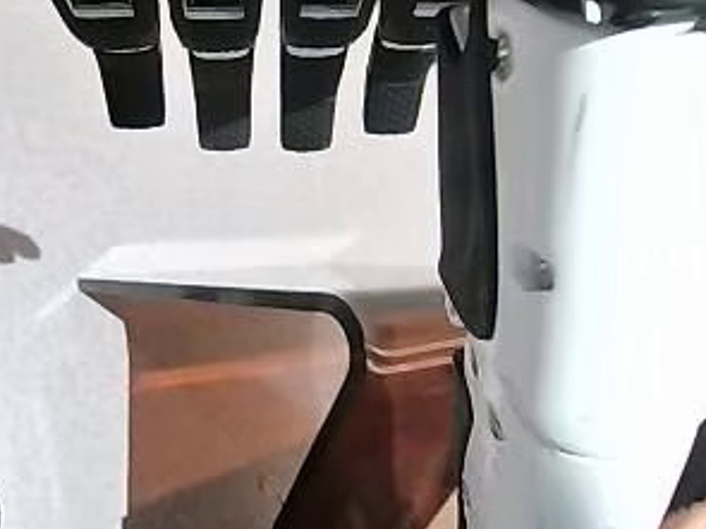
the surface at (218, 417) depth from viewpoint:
27 inches
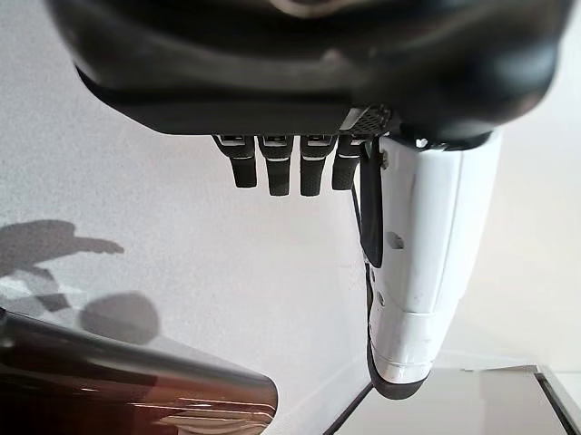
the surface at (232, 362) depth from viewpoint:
28 inches
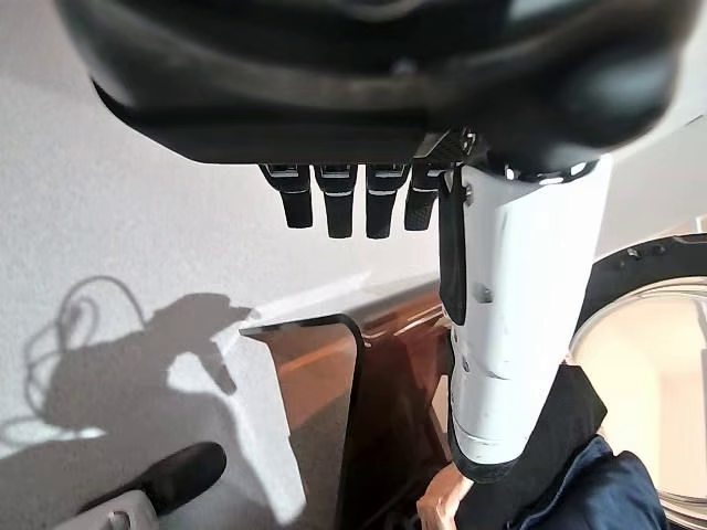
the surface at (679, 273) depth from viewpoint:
17 inches
